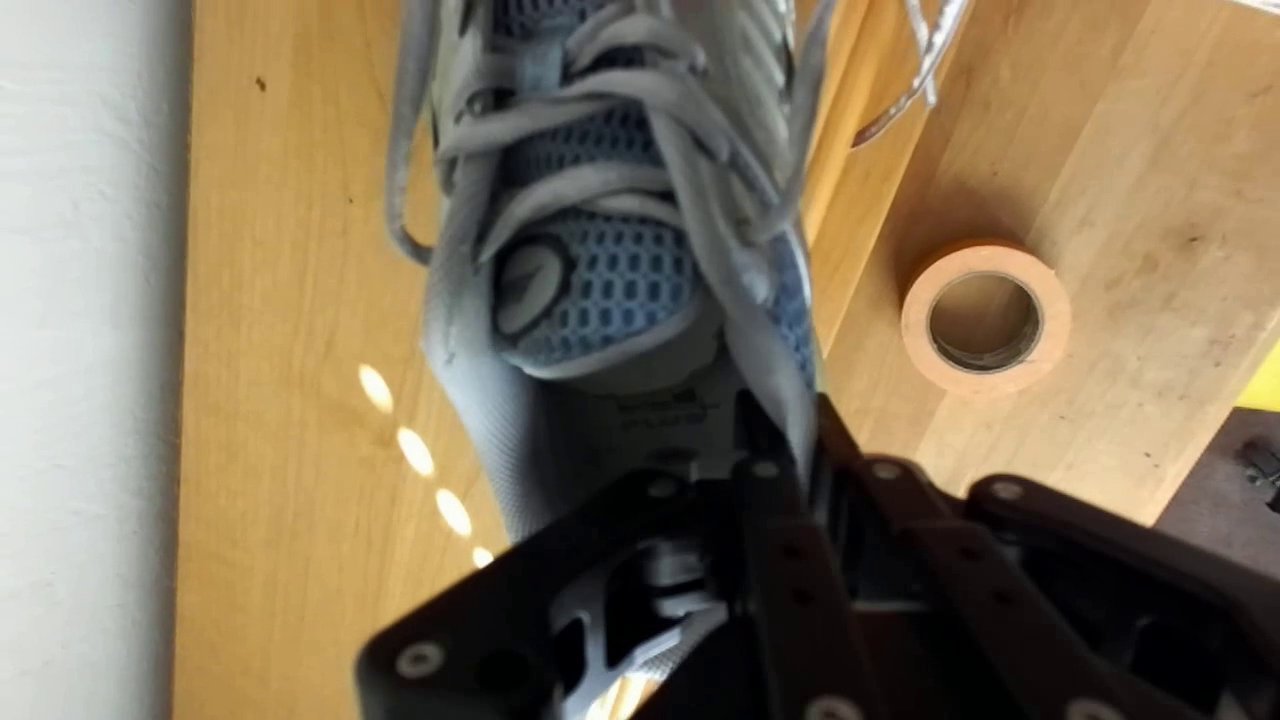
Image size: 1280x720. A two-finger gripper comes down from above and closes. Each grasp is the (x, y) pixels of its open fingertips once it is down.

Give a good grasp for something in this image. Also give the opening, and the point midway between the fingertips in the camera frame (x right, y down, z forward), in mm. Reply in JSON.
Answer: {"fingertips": [[957, 320], [1077, 287]], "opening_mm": 86, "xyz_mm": [289, -46, 574]}

